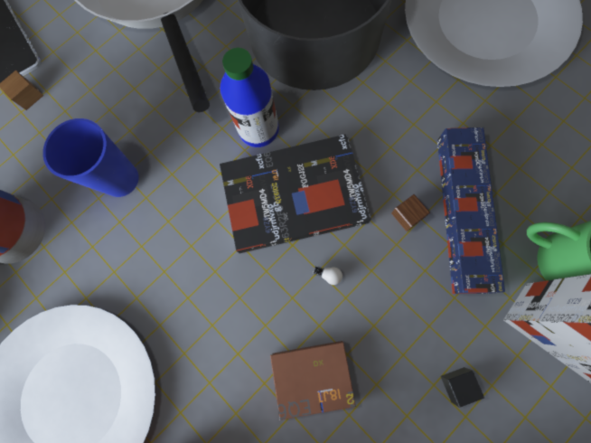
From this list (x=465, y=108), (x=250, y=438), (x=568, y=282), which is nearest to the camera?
(x=568, y=282)

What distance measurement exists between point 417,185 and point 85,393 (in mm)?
486

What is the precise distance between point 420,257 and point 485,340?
4.75 inches

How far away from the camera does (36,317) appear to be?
51.8cm

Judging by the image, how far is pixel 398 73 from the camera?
583 mm

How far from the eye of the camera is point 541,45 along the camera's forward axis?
0.571 metres

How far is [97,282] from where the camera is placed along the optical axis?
54.2cm

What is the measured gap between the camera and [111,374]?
51.3 cm

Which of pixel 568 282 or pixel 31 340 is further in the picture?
pixel 31 340

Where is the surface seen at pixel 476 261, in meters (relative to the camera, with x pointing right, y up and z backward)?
(0.209, -0.046, -0.484)

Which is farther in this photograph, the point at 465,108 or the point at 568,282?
the point at 465,108

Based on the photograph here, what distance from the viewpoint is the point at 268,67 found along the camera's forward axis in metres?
0.570

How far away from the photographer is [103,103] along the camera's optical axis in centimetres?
59.8

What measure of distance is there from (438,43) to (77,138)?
19.46 inches

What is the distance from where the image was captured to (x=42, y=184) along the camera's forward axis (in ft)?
1.887

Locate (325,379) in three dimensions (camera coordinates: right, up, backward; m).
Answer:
(0.034, -0.177, -0.477)

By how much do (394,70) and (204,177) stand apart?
30.6 cm
